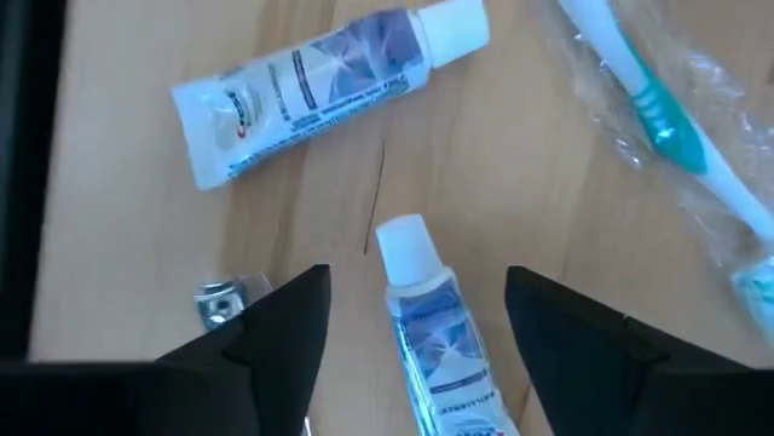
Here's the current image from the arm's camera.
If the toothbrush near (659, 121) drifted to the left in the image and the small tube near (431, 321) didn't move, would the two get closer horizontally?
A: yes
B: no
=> A
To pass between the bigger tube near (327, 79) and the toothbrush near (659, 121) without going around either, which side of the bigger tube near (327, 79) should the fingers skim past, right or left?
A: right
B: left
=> A
